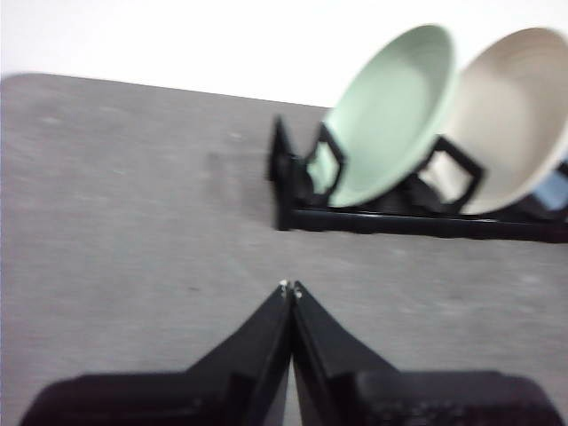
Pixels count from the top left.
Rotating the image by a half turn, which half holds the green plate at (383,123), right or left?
left
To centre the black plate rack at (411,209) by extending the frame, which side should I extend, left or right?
right
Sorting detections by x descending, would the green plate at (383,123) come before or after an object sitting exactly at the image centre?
before
